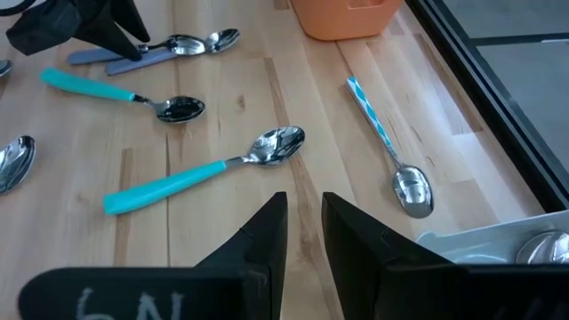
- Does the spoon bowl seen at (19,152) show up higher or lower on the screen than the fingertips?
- higher
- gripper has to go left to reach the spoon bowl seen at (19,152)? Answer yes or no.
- yes
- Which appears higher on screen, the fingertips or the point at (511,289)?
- the fingertips
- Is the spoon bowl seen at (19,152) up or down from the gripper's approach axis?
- down
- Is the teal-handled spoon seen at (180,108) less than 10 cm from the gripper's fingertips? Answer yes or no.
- no
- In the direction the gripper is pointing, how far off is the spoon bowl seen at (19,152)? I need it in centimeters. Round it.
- roughly 15 cm
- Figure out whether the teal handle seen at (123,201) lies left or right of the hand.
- left
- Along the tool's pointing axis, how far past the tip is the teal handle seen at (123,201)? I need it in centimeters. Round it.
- roughly 12 cm
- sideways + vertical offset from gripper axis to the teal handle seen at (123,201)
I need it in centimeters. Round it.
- 15 cm to the left / 7 cm down
